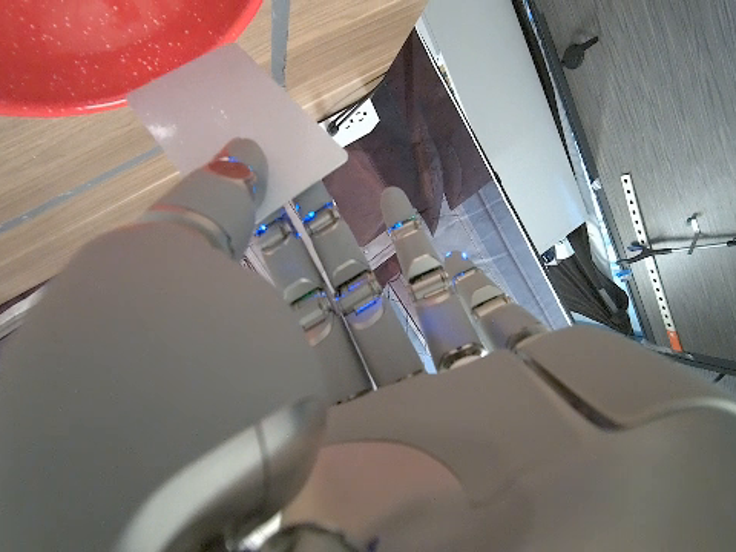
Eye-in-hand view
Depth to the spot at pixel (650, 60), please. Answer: 130.3 cm
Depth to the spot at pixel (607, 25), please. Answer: 136.6 cm
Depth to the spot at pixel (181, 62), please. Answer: 20.8 cm
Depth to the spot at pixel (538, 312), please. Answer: 88.4 cm
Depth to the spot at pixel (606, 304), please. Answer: 204.7 cm
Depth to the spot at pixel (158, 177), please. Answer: 47.6 cm
